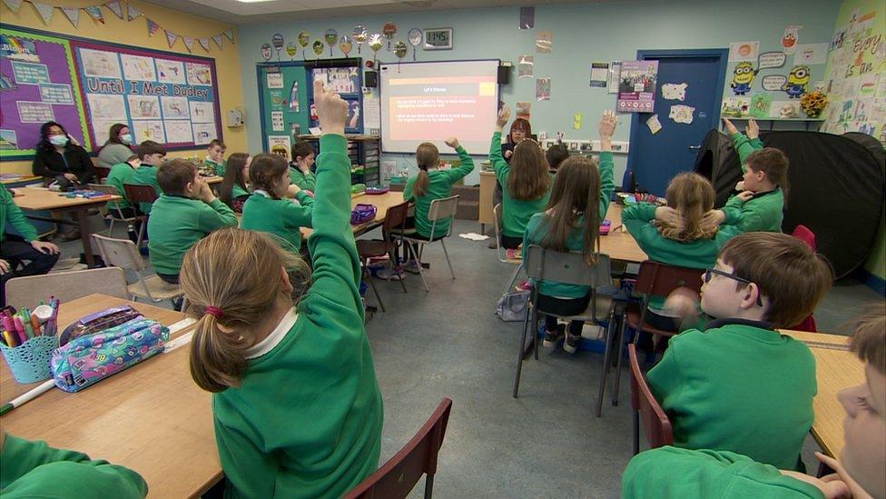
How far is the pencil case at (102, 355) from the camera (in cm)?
124.9
